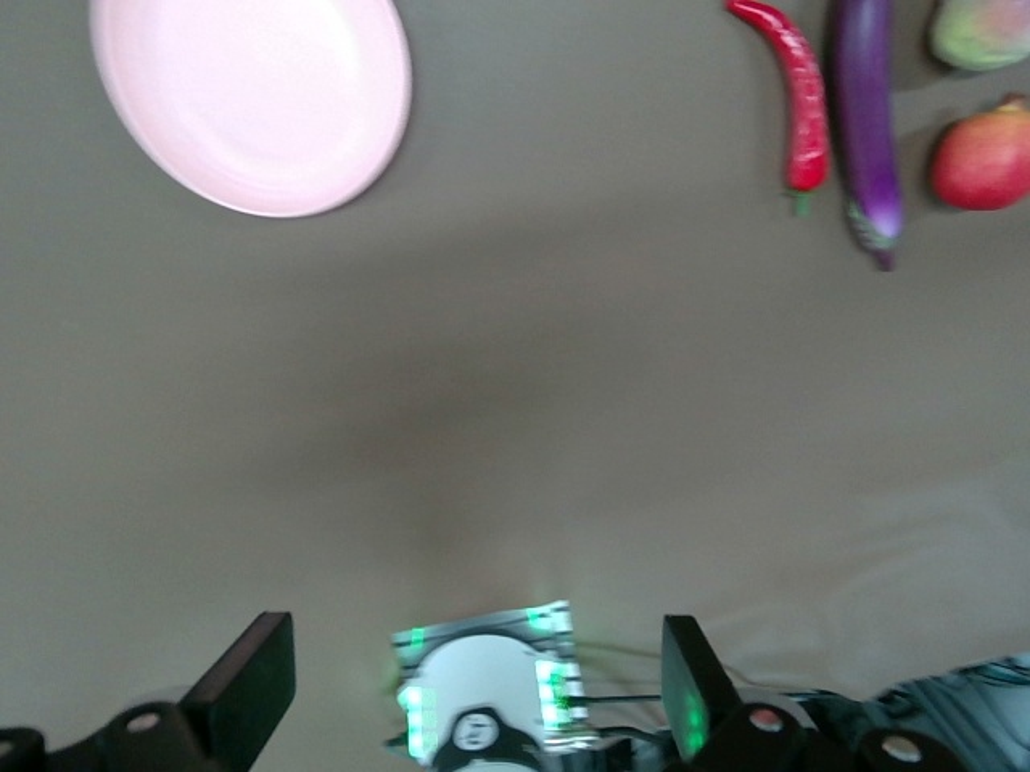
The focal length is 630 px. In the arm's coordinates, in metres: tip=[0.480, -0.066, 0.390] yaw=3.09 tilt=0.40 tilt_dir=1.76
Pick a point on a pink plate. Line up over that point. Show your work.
Pink plate: at (269, 103)
Spot straight below the gripper: (458, 251)
Gap right in the picture: about -0.130 m
Gap up in the picture: about 0.115 m
Picture right, in the arm's axes = (cos(yaw), sin(yaw)) = (cos(3.09), sin(3.09)) = (-0.999, 0.052)
Picture up, in the arm's axes = (-sin(yaw), cos(yaw)) = (-0.052, -0.999)
Move = gap right * picture right + gap up * picture up = -0.130 * (-0.999, 0.052) + 0.115 * (-0.052, -0.999) = (0.124, -0.122) m
Goal = tip + move = (0.480, -0.066) + (0.124, -0.122) = (0.604, -0.188) m
Length of the move = sqrt(0.124^2 + (-0.122)^2) = 0.174 m
Lined up to begin with (within 0.02 m)? 0.174 >= 0.02, so no
